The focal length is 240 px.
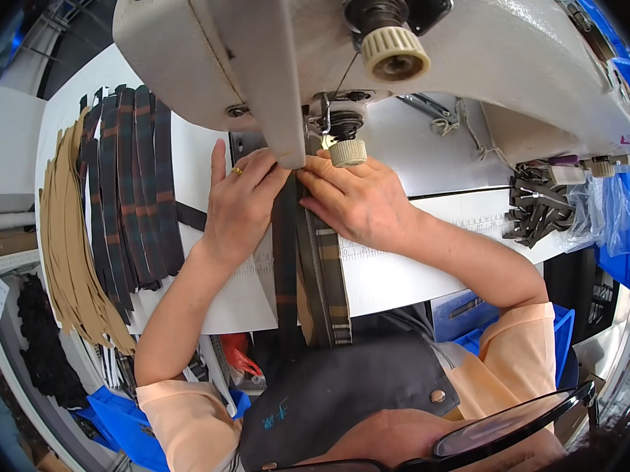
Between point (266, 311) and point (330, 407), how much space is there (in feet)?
0.415

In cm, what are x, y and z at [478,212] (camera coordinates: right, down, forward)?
(20.5, -3.1, 25.5)

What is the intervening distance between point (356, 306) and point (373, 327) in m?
0.164

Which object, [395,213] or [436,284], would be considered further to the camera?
[436,284]

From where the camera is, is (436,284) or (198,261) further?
(436,284)

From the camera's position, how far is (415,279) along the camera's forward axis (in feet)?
0.856

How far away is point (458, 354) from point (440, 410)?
0.433 feet

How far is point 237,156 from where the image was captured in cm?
24.3

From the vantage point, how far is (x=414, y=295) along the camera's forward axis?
26.2cm

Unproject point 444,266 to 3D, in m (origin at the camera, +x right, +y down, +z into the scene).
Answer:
(0.134, 0.030, 0.223)

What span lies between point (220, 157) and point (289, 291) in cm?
14.7

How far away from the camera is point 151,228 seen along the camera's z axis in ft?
0.776

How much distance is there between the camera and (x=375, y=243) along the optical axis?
0.719 feet

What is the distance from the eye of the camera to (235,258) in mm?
220

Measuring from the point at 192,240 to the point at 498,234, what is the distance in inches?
15.12

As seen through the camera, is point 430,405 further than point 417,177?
No

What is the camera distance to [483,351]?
0.231 meters

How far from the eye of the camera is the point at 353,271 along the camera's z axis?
25.7 centimetres

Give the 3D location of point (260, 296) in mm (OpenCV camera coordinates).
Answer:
(-60, 67, 257)

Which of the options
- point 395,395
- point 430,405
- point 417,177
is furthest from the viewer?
point 417,177

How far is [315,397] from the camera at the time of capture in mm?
208

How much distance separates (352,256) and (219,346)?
41.6cm

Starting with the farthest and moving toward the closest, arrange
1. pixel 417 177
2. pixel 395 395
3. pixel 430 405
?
pixel 417 177
pixel 395 395
pixel 430 405
